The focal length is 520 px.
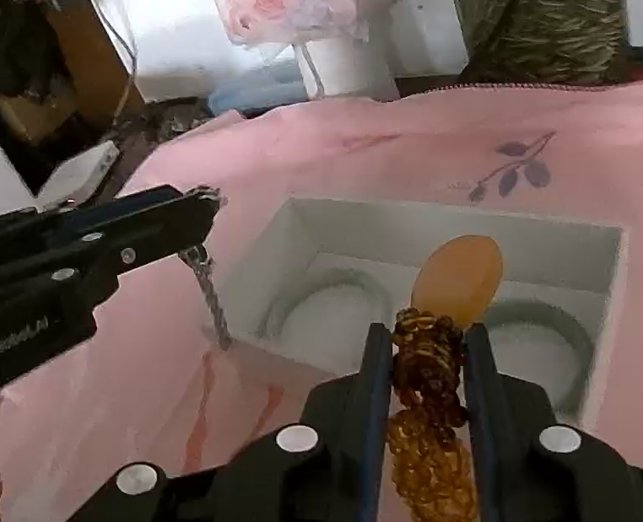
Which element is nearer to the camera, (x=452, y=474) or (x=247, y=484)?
(x=247, y=484)

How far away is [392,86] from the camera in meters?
0.414

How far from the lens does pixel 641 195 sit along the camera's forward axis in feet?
0.809

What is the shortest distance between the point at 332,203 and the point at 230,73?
1.263 ft

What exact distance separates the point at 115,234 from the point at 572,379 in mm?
187

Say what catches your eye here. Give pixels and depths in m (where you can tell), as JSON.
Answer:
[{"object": "amber bead necklace", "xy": [430, 421]}, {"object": "orange oval pendant", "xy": [460, 282], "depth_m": 0.127}]

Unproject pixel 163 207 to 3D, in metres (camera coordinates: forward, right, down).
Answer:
(0.177, -0.056, -0.018)

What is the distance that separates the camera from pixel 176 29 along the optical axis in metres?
0.584

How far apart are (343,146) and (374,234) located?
0.367 ft

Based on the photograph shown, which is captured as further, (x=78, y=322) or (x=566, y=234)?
(x=566, y=234)

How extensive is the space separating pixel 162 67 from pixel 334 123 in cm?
40.2

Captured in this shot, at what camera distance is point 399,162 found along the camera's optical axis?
0.336 m

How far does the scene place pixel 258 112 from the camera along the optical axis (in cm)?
50.9

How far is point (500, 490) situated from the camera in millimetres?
69

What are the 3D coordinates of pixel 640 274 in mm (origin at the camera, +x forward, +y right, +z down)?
(215, 152, 9)

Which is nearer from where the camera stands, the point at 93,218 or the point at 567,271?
the point at 93,218

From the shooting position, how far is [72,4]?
579 mm

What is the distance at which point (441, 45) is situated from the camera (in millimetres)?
417
